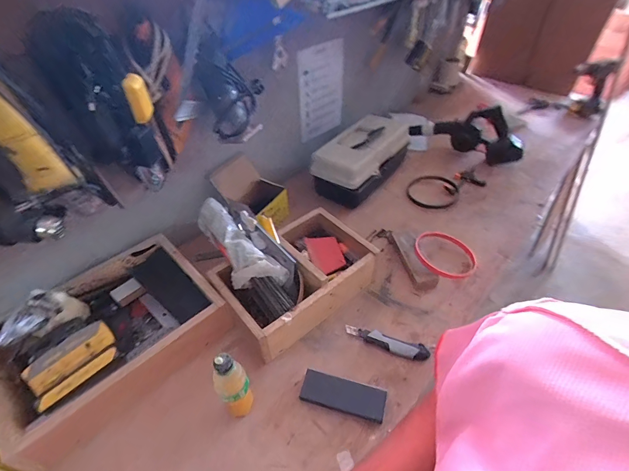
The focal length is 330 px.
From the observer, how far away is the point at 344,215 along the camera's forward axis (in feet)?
3.575

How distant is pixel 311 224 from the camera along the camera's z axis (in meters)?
0.860

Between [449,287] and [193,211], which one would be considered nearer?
[449,287]

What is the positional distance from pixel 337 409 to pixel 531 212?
33.91 inches

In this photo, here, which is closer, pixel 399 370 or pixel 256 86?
pixel 399 370

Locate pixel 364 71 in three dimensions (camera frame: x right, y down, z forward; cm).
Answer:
(19.7, -64.1, 129.2)

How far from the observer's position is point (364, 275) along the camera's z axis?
0.736 meters

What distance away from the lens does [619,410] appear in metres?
0.159

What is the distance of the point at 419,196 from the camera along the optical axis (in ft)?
3.438

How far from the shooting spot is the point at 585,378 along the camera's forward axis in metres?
0.174

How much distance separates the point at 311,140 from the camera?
1.160 meters

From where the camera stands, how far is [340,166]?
3.226 ft

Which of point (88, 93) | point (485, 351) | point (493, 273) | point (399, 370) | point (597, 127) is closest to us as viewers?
point (485, 351)

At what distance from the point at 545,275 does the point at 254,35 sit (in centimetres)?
196.8

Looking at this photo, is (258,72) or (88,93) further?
(258,72)

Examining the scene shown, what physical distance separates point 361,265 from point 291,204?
1.552 feet

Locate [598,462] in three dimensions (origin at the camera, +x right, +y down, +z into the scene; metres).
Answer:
(0.138, 0.111, 0.161)

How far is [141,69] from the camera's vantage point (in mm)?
602

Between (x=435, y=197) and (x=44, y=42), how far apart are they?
969 millimetres

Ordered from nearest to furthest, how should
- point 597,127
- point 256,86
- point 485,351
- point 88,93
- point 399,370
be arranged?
1. point 485,351
2. point 88,93
3. point 399,370
4. point 256,86
5. point 597,127

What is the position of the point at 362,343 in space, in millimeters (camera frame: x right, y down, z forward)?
(105, 239, 728)

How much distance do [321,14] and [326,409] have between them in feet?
3.000

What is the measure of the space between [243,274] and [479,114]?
0.994 metres
